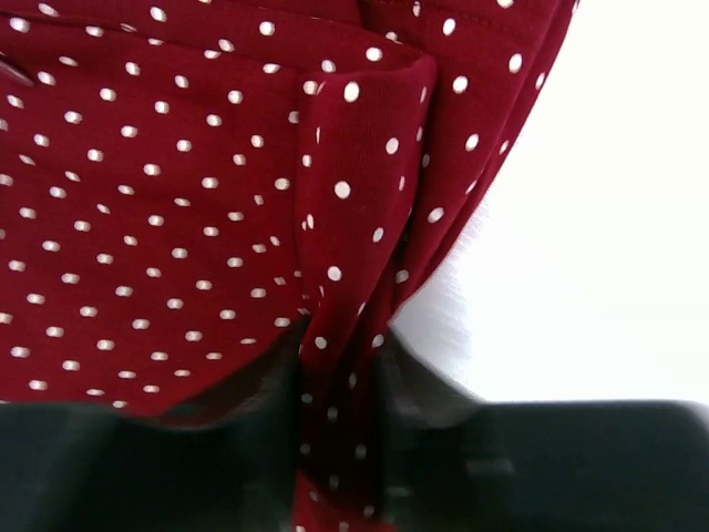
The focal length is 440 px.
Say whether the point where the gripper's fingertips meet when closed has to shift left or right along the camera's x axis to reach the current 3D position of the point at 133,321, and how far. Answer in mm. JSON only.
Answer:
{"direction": "left", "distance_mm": 69}

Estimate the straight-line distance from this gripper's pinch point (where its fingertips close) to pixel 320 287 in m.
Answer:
0.036

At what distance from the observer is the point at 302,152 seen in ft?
0.393

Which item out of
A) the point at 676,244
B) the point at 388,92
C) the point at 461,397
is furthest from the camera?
the point at 676,244

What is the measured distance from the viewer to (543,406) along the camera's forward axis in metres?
0.034

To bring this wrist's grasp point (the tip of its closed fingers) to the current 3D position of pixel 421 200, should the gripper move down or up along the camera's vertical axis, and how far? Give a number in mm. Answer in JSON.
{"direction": "up", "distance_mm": 38}

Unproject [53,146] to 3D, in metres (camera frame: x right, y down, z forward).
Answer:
(-0.091, -0.037, 0.131)

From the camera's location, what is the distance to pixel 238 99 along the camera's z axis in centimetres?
12.7

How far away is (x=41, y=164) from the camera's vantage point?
0.133 m

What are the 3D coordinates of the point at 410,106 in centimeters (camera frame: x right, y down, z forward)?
(1.3, -4.0, 10.7)

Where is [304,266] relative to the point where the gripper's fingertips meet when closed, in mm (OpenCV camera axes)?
(-9, -20, -27)

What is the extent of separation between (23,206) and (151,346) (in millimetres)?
59

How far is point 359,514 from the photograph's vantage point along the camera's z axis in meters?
0.118

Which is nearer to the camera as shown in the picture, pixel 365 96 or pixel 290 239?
pixel 365 96

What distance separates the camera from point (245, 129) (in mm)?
129

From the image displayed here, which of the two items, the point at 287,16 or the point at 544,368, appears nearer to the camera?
the point at 287,16

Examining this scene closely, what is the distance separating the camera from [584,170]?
124 mm

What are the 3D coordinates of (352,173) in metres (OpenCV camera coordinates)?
(-0.001, -0.023, 0.108)

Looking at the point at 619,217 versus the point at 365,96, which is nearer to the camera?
the point at 365,96

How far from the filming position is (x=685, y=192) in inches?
4.78

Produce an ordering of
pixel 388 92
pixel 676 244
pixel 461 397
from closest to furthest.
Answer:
1. pixel 461 397
2. pixel 388 92
3. pixel 676 244

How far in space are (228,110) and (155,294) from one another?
63mm

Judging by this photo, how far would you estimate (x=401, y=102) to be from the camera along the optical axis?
4.17 inches

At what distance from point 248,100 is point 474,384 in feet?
0.379

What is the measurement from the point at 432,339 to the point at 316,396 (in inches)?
1.86

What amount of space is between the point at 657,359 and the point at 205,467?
142mm

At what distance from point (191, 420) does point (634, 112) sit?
0.131m
